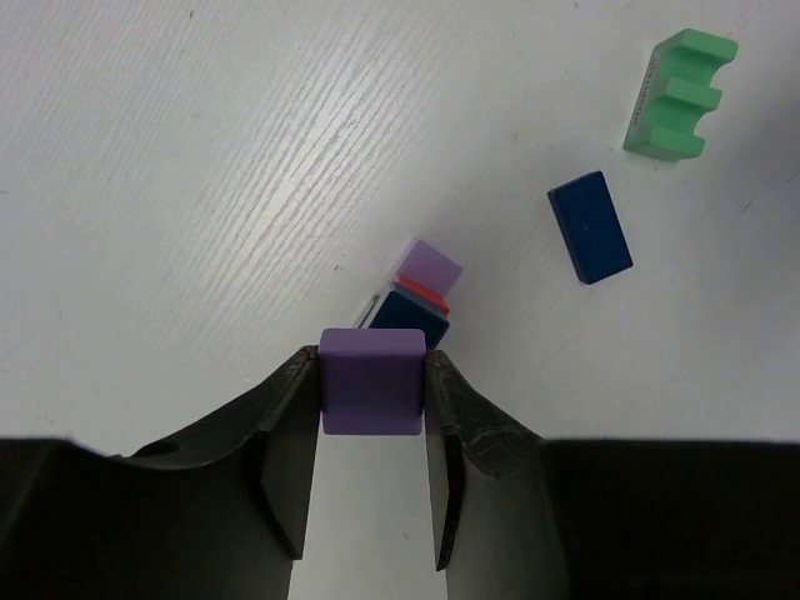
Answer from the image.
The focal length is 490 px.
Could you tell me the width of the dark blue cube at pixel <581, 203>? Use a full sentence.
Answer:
For the dark blue cube at pixel <581, 203>, the width is 1.3 inches.
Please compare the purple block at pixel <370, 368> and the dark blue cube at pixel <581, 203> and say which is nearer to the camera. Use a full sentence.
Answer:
Of the purple block at pixel <370, 368> and the dark blue cube at pixel <581, 203>, the lower depth value goes to the purple block.
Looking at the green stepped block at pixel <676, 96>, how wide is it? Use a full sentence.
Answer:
A grasp on the green stepped block at pixel <676, 96> requires a jaw opening of about 1.6 inches.
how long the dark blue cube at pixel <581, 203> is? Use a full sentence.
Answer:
The estimate for the length of the dark blue cube at pixel <581, 203> is 2.4 inches.
